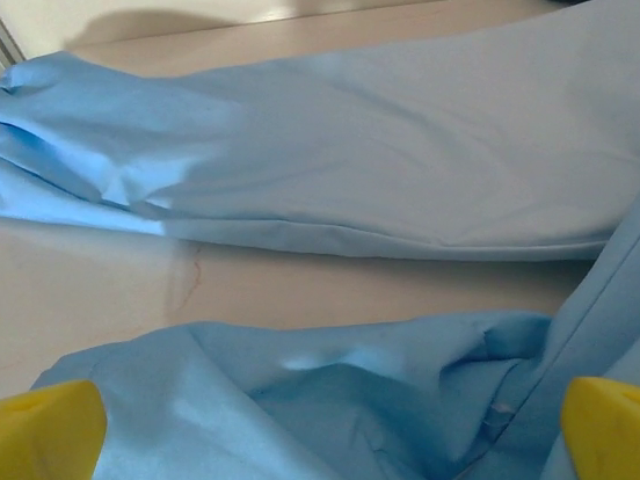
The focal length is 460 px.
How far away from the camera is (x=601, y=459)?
0.082 m

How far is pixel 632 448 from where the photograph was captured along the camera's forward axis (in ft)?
0.242

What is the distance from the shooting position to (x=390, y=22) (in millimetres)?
375

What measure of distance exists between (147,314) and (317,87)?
192 mm

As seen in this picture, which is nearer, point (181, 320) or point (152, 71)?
point (181, 320)

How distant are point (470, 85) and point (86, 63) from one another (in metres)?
0.246

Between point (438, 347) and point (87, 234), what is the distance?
198 mm

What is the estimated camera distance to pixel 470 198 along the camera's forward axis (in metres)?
0.209

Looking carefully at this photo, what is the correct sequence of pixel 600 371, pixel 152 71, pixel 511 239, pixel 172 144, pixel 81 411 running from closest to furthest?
pixel 81 411 → pixel 600 371 → pixel 511 239 → pixel 172 144 → pixel 152 71

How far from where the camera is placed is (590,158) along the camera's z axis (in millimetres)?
211

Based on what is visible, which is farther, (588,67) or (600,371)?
(588,67)

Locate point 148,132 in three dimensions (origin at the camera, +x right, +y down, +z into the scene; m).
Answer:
(-0.098, -0.061, 0.259)

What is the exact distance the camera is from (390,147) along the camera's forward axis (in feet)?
0.827

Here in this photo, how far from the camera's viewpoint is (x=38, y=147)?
0.851ft

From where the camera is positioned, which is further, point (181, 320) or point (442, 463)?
point (181, 320)

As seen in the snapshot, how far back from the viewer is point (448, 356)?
13.3 centimetres

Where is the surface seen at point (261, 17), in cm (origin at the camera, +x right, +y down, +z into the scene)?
(-5.4, -20.3, 41.3)

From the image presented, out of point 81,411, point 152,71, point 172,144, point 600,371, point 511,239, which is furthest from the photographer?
point 152,71

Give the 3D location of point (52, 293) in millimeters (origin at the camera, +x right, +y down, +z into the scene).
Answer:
(-130, 26, 222)

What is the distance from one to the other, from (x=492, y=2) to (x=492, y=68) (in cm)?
12.5

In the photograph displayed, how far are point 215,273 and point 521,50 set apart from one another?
239 millimetres

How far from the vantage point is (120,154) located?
0.797ft

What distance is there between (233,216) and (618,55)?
0.759 feet
